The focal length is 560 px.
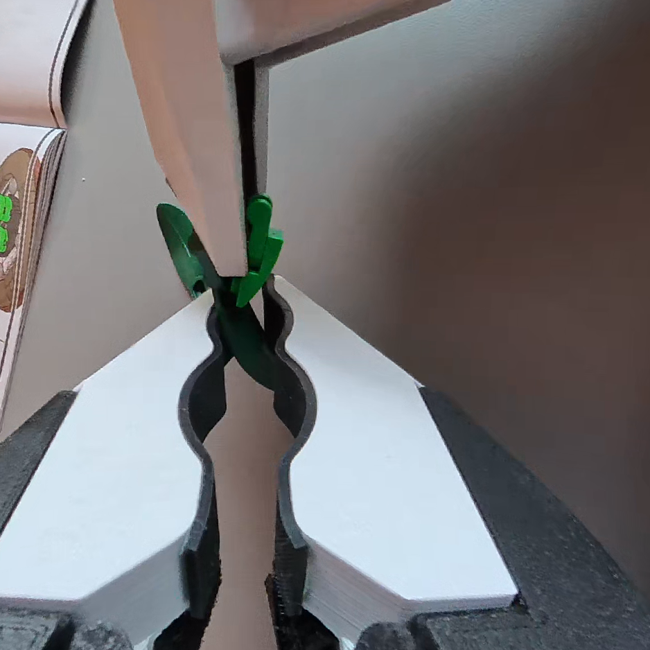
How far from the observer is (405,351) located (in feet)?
0.483

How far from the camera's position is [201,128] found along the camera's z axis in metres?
0.087

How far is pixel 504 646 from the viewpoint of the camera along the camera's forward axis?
0.203 ft

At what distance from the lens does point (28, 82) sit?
0.768 feet

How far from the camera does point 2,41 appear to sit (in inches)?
9.71

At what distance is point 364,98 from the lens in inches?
6.28

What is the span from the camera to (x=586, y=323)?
0.421ft

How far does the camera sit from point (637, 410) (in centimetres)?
12.2
